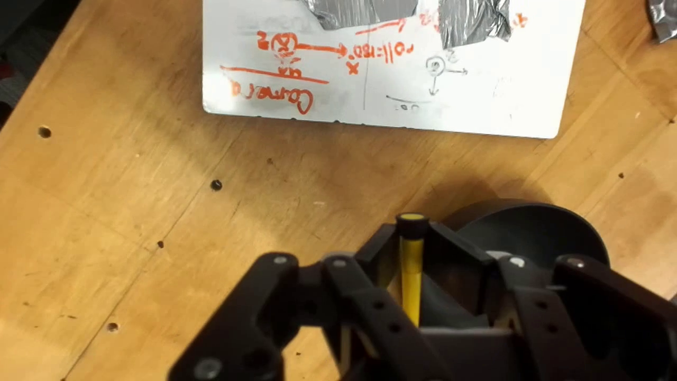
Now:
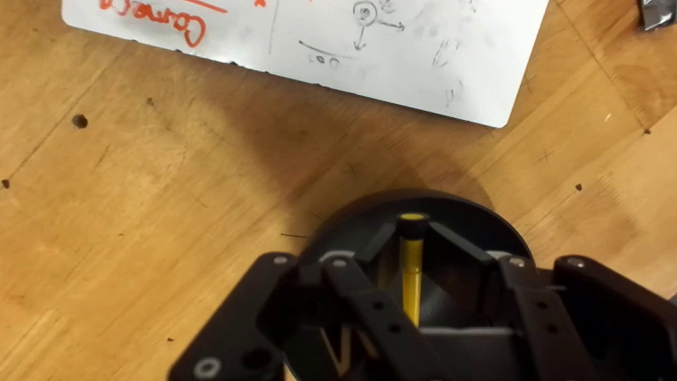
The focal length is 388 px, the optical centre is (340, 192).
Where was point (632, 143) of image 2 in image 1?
[660, 132]
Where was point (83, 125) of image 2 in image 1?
[219, 187]
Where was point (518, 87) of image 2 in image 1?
[562, 103]
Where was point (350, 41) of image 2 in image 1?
[426, 89]
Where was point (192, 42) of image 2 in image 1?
[303, 110]
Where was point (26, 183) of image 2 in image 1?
[177, 241]
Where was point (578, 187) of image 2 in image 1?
[621, 175]
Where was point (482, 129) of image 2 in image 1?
[536, 141]
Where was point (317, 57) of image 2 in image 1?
[401, 106]
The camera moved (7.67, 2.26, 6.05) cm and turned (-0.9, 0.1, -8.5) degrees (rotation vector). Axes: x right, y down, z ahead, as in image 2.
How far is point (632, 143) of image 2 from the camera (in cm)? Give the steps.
Same point in image 1: (660, 132)
Lens distortion: small
Corrected for the turn = (660, 132) rotated by (0.9, -0.1, 8.5) degrees = (665, 174)
Parallax in x = 665 − 632 = 33 px
Pixels from centre = 665 − 340 = 325 px
Depth = (focal length × move right − pixels from centre × move ahead) / parallax = (388 × 7.67 − 325 × 6.05) / 33 = (2975.96 − 1966.25) / 33 = 1009.71 / 33 = 30.6 cm
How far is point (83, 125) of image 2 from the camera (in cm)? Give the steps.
Same point in image 1: (219, 187)
Lens distortion: small
Corrected for the turn = (219, 187) rotated by (0.9, -0.1, 8.5) degrees = (221, 163)
Parallax in x = 221 − 83 = 138 px
Pixels from centre = 221 − 340 = -119 px
Depth = (focal length × move right − pixels from centre × move ahead) / parallax = (388 × 7.67 − (-119) × 6.05) / 138 = (2975.96 − (-719.95)) / 138 = 3695.91 / 138 = 26.8 cm
